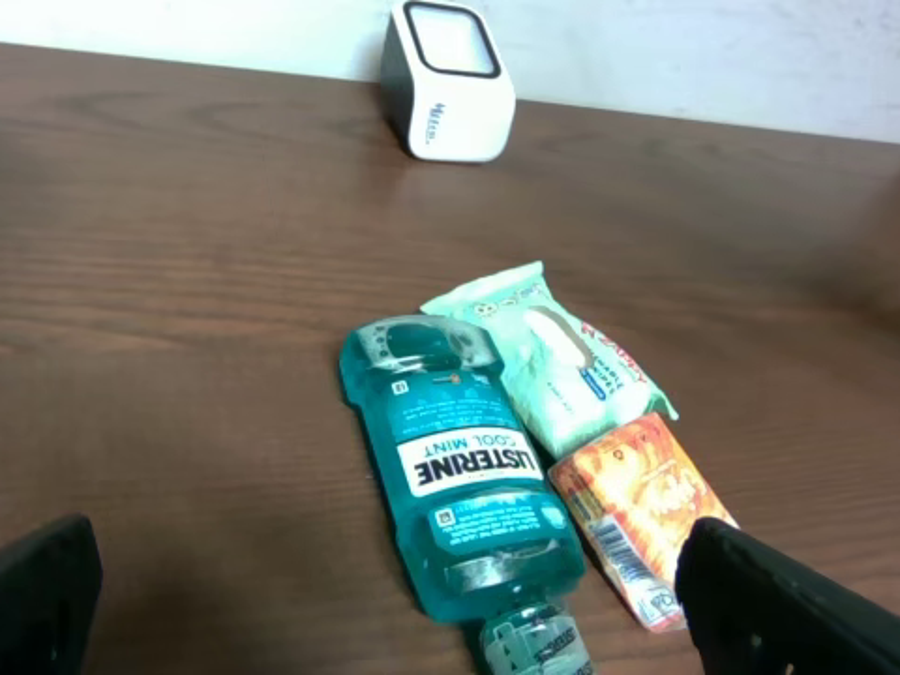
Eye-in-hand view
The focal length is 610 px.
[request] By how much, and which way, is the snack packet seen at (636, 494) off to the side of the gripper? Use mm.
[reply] Right 99 mm.
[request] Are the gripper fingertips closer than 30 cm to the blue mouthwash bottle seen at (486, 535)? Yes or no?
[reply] Yes.
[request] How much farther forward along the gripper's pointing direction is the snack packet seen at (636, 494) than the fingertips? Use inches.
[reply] 4.6 in.
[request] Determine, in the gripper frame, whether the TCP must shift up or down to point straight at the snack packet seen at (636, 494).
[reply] Down.
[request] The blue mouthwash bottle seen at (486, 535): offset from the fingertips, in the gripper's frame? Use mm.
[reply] Right 36 mm, down 82 mm and forward 89 mm.
